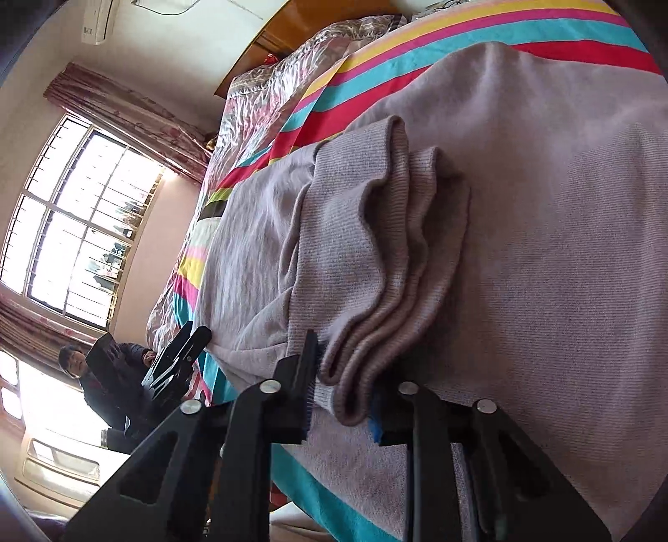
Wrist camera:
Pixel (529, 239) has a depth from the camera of 86 mm.
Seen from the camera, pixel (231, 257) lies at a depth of 243 mm.
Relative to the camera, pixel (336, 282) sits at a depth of 121 mm.
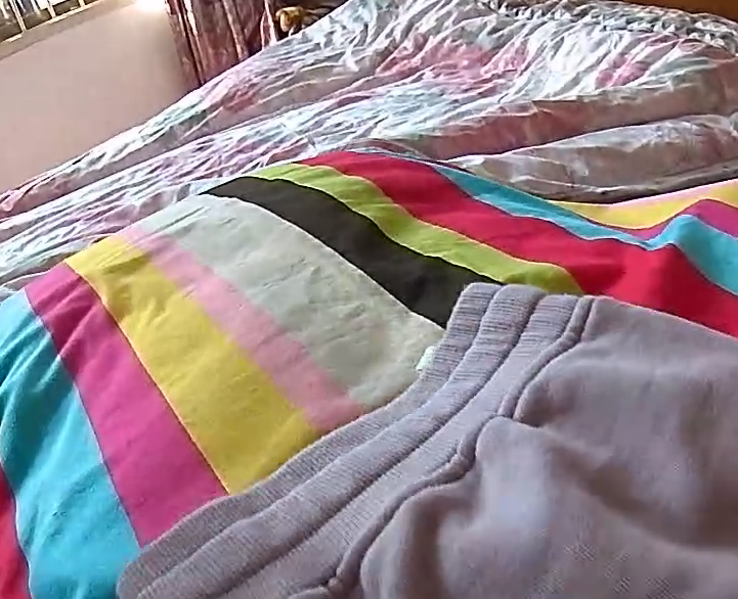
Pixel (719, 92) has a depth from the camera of 1002 mm.
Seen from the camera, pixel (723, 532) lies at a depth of 147 mm.
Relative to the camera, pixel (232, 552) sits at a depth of 174 mm.
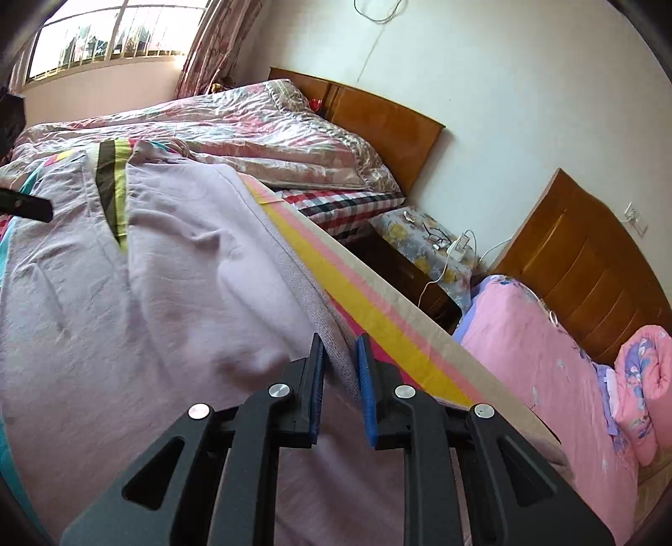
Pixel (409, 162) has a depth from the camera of 1296 mm.
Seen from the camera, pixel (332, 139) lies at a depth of 1202 mm.
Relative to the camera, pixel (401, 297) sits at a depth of 375 mm.
